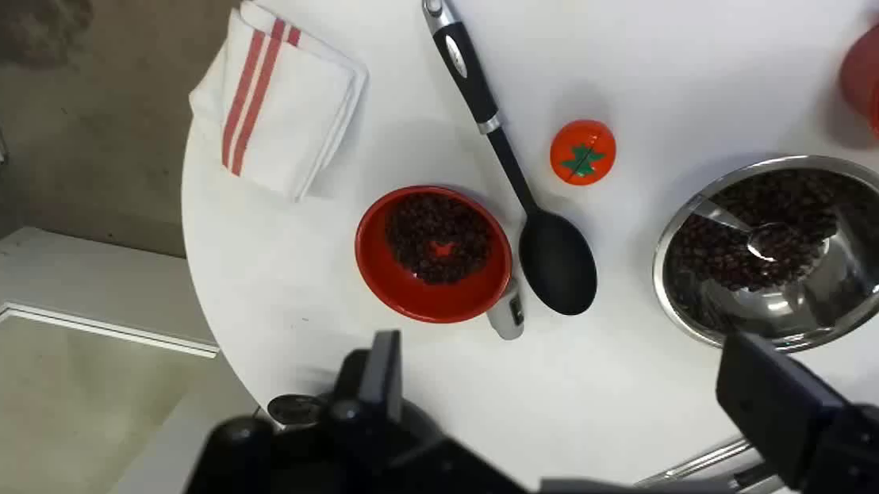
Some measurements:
Side to side, the width of the toy tomato is about 0.056 m.
The red bowl has a width of 0.164 m.
Of the toy tomato and the red bowl, the one farther from the camera is the red bowl.
distance from the red bowl at column 435, row 304 to the white tea towel at column 277, row 96 is roughly 0.268 m
The white tea towel appears at a camera distance of 0.545 m.
